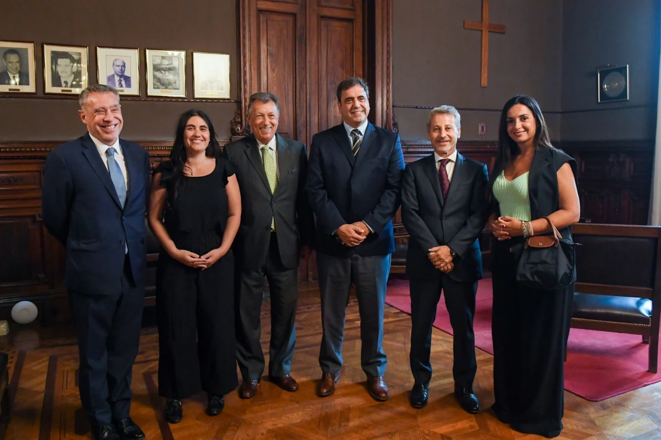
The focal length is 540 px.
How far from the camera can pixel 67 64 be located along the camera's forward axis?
4.38m

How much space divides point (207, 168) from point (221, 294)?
0.63 m

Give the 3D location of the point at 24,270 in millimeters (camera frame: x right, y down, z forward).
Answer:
(-2479, 410, 4383)

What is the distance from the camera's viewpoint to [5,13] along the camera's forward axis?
164 inches

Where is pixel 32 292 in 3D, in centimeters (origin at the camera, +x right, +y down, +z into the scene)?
(-242, 59, 439)

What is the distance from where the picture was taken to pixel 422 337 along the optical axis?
2773mm

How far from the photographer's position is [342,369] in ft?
10.7

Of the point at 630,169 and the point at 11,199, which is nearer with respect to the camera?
the point at 11,199

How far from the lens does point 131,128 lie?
466cm

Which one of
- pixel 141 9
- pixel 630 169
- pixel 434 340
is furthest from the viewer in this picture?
pixel 630 169

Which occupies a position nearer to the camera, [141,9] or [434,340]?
[434,340]

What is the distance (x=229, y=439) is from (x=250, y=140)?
1489 mm

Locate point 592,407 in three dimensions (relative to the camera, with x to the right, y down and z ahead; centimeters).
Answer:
(135, 96, 277)

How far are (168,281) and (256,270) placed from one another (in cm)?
46

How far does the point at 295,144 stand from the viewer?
2965 millimetres

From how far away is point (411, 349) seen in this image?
9.25ft

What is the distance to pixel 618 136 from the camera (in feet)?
19.0

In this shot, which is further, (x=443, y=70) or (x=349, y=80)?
(x=443, y=70)

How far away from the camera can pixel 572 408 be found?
109 inches

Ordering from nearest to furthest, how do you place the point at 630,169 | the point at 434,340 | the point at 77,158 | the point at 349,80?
the point at 77,158
the point at 349,80
the point at 434,340
the point at 630,169

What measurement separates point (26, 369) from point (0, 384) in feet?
2.99

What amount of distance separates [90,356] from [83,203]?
2.21 feet

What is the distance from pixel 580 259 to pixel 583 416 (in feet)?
3.33
